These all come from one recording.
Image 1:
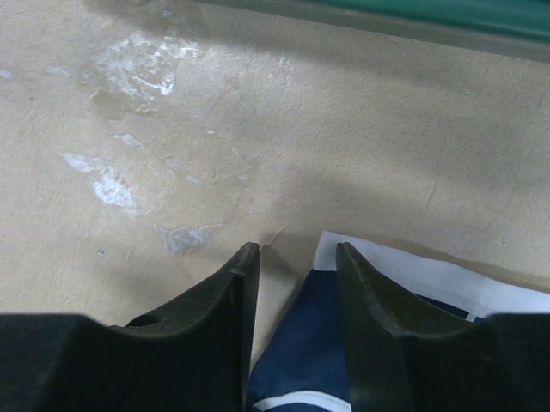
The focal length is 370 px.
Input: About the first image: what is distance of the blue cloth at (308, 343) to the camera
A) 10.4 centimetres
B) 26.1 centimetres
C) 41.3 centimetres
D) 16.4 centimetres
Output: D)
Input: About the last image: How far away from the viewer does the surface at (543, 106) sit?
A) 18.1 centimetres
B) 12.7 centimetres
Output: B)
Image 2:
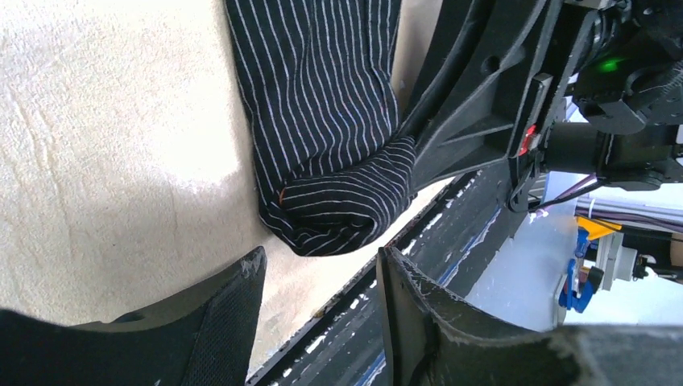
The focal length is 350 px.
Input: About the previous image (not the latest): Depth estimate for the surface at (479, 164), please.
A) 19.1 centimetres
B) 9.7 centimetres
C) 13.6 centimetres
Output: C)
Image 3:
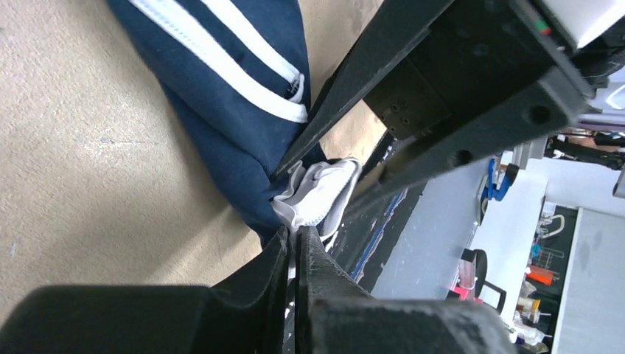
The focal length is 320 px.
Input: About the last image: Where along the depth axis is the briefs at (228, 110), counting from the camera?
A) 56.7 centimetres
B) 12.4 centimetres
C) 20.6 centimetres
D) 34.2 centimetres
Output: B)
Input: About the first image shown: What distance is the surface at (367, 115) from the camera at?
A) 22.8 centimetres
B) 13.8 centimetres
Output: B)
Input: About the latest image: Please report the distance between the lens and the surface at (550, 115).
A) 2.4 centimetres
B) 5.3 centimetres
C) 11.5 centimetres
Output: C)
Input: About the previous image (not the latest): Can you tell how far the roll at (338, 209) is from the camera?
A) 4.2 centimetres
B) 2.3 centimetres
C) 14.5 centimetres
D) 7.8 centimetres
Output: C)
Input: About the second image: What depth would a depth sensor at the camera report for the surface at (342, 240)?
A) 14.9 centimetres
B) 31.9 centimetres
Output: A)
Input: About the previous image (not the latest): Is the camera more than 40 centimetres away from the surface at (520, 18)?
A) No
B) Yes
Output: A)
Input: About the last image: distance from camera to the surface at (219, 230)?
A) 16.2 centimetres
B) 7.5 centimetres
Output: A)
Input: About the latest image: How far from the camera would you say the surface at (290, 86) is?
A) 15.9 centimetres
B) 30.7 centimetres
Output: A)
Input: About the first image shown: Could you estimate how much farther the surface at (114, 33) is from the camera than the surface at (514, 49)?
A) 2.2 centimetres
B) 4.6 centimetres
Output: A)
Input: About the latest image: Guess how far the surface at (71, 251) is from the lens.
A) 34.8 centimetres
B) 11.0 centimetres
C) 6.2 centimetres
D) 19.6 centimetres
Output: B)
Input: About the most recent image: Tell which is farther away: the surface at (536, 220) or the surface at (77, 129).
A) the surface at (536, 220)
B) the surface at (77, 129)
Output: A)
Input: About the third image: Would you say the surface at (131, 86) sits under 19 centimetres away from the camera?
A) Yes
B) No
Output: A)
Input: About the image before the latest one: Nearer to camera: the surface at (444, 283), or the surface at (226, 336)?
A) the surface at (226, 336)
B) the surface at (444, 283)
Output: A)
